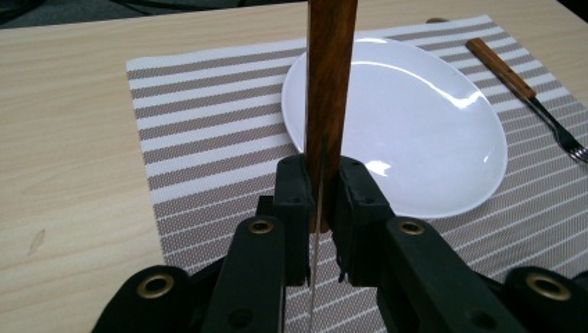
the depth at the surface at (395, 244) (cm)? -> 6.7 cm.
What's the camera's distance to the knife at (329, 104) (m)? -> 0.081 m.
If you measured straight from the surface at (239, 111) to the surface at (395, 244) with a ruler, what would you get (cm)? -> 21.6 cm.
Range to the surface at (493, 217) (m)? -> 0.241 m.
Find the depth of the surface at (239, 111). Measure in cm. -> 26.1 cm.
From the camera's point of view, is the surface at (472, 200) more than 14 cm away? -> Yes.
